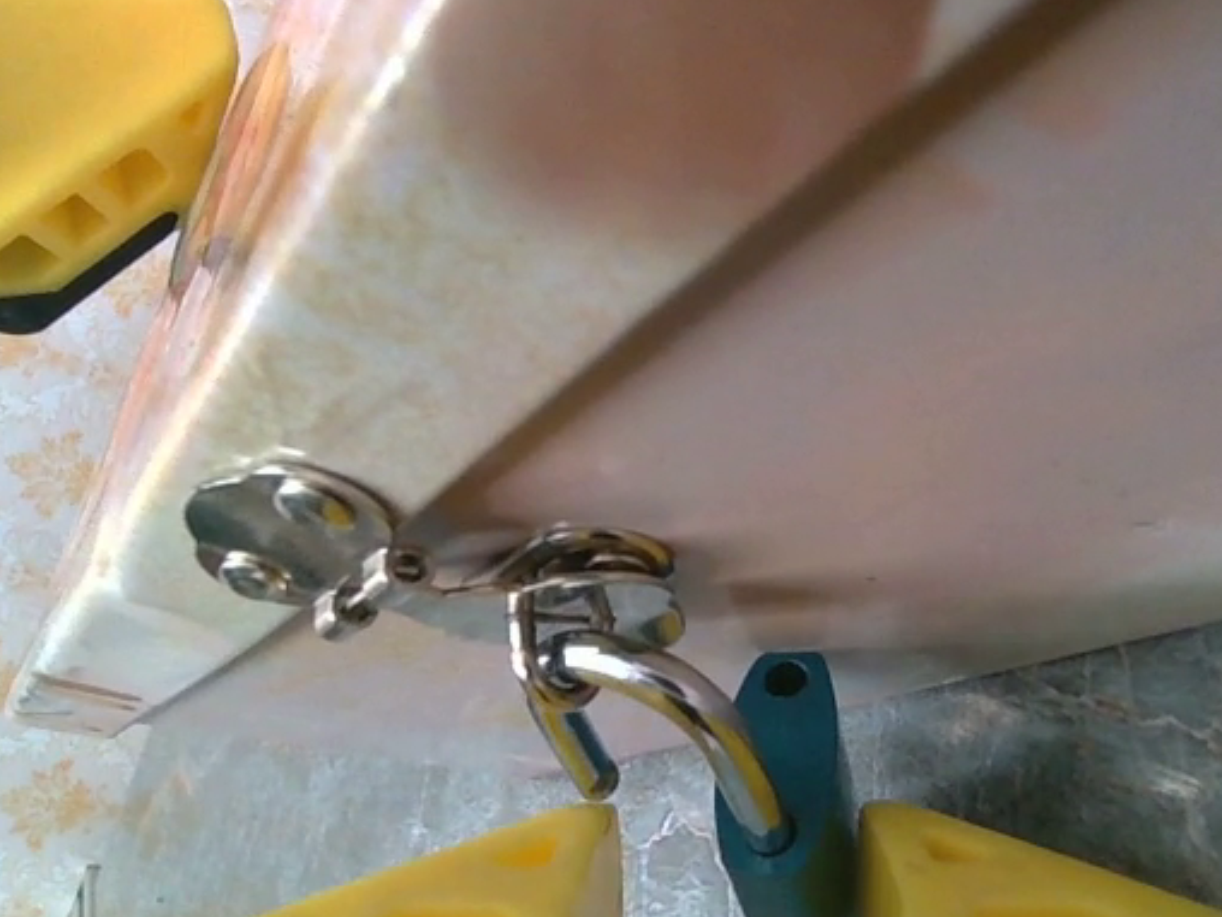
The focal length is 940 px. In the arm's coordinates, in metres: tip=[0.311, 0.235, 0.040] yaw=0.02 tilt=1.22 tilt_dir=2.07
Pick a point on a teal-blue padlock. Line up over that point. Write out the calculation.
Teal-blue padlock: pixel (790, 889)
Going straight down, the gripper lands at: (742, 846)
Error right in the picture ≈ 0.009 m
Error up in the picture ≈ -0.005 m
Picture right, in the arm's axes = (cos(yaw), sin(yaw)) = (cos(0.02), sin(0.02)) = (1.000, 0.020)
Picture up, in the arm's axes = (-sin(yaw), cos(yaw)) = (-0.020, 1.000)
Move = error right × picture right + error up × picture up = 0.009 × (1.000, 0.020) + (-0.005) × (-0.020, 1.000) = (0.009, -0.005) m
Goal = tip + move = (0.311, 0.235) + (0.009, -0.005) = (0.320, 0.230) m
Distance to move = √(0.009² + (-0.005)²) = 0.010 m
Lined up before moving (within 0.02 m)? 0.010 < 0.02, so yes
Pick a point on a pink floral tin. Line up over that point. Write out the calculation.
Pink floral tin: pixel (922, 285)
Going straight down, the gripper lands at: (742, 846)
Error right in the picture ≈ 0.053 m
Error up in the picture ≈ 0.017 m
Picture right, in the arm's axes = (cos(yaw), sin(yaw)) = (cos(0.02), sin(0.02)) = (1.000, 0.020)
Picture up, in the arm's axes = (-sin(yaw), cos(yaw)) = (-0.020, 1.000)
Move = error right × picture right + error up × picture up = 0.053 × (1.000, 0.020) + 0.017 × (-0.020, 1.000) = (0.053, 0.018) m
Goal = tip + move = (0.311, 0.235) + (0.053, 0.018) = (0.364, 0.253) m
Distance to move = √(0.053² + 0.018²) = 0.056 m
Lined up before moving (within 0.02 m)? 0.056 ≥ 0.02, so no
